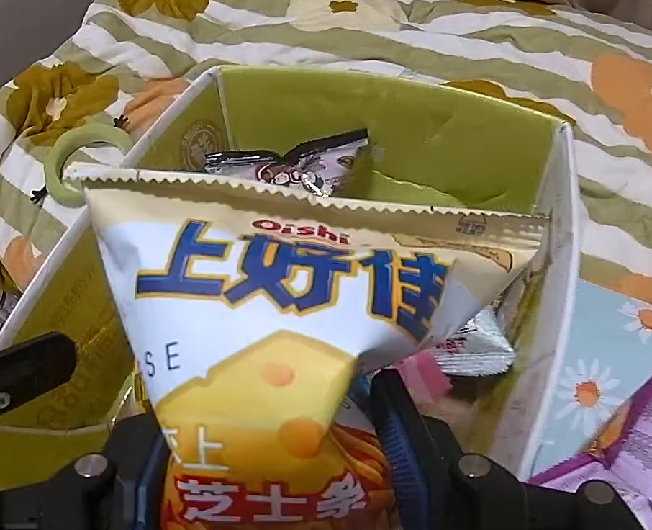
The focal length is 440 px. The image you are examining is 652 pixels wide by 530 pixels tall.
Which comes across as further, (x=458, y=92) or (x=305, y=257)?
(x=458, y=92)

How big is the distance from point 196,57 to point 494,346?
3.178 feet

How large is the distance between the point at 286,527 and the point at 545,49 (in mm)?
906

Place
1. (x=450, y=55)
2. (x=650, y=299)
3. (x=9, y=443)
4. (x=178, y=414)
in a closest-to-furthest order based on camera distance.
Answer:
1. (x=178, y=414)
2. (x=9, y=443)
3. (x=650, y=299)
4. (x=450, y=55)

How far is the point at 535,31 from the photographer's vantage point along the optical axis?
73.3 cm

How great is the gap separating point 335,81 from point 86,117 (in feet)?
2.439

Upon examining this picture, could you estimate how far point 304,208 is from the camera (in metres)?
0.103

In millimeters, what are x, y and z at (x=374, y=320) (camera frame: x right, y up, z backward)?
(9, -11, -84)

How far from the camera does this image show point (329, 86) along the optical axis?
0.927 feet

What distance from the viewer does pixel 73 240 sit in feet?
0.751

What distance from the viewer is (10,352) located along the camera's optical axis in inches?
4.25

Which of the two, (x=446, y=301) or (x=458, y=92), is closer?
(x=446, y=301)

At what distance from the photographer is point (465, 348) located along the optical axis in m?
0.223

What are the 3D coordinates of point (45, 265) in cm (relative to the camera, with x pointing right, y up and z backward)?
(-16.0, 0.0, -21.8)

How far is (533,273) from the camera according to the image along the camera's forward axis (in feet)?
0.764

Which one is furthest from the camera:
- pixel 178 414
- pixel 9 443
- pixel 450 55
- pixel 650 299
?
pixel 450 55

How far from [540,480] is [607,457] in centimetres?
4.1

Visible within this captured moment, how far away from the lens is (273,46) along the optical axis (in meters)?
0.855

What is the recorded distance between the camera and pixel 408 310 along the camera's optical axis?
8.7cm

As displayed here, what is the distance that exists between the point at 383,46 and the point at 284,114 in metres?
0.599

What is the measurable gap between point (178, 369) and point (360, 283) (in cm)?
3.9

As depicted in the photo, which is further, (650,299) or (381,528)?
(650,299)

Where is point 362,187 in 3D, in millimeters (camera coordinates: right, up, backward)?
(26, 54, -308)
